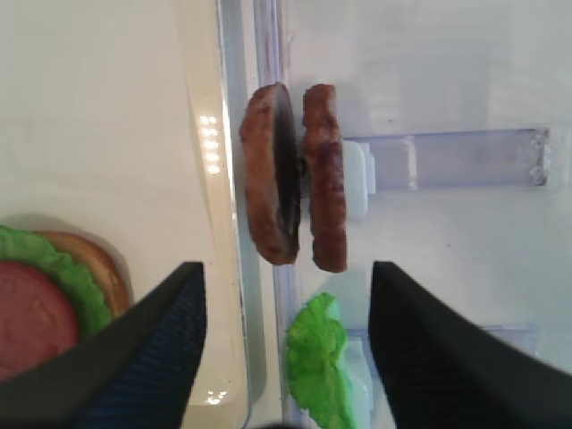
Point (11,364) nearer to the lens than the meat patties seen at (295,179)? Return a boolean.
false
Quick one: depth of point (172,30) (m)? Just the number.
0.255
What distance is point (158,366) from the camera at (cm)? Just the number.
8.2
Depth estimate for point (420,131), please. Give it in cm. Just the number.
26.1
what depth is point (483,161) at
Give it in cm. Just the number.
26.2
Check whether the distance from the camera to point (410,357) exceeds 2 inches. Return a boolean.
true
